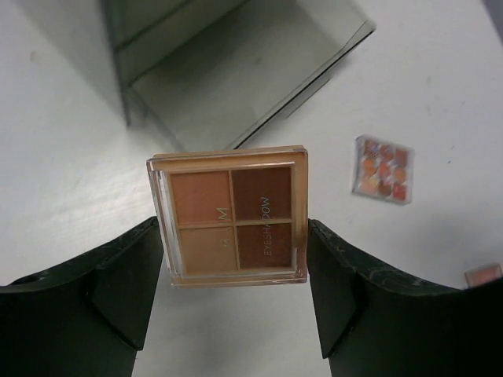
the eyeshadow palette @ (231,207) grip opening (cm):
6.6
